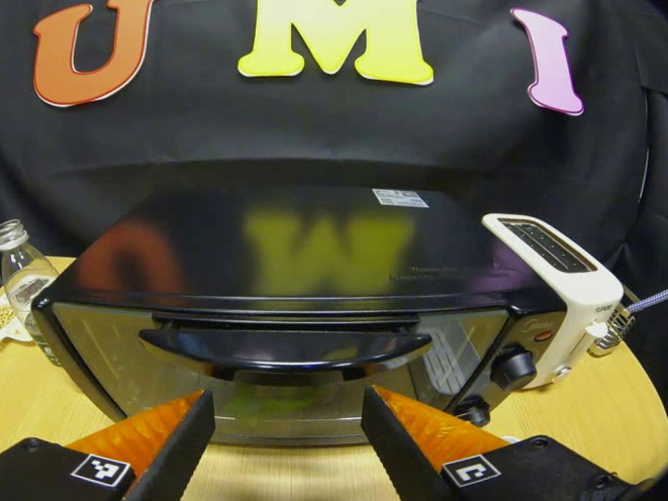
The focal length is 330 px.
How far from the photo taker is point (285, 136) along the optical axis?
505 millimetres

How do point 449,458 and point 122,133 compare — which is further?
point 122,133

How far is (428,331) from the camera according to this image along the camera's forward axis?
147 mm

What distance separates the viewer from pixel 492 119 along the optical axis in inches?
20.49

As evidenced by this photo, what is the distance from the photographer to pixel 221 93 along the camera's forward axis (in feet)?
1.488

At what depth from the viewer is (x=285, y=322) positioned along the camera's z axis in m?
0.132

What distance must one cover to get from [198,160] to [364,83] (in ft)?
1.057

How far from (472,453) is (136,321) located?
0.153 m

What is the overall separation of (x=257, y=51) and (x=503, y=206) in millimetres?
573

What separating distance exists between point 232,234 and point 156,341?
10.0cm

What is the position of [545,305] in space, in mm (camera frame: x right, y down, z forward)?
(121, 34, 152)

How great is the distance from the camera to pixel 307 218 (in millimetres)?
231

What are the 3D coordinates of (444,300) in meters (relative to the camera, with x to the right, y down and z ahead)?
(0.054, 0.027, 0.150)

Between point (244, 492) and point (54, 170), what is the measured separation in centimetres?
67.4

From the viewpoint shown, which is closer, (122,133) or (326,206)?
(326,206)

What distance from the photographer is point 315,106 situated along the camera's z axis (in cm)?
49.1

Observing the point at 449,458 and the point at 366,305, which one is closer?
the point at 449,458

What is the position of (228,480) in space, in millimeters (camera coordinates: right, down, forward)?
(-79, 215, 190)

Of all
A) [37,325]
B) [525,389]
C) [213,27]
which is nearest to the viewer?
[37,325]

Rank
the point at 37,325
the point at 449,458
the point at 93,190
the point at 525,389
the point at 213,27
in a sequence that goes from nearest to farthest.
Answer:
1. the point at 449,458
2. the point at 37,325
3. the point at 525,389
4. the point at 213,27
5. the point at 93,190

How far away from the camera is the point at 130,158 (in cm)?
46.8

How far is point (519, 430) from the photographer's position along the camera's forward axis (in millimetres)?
240

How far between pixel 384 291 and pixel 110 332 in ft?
0.466
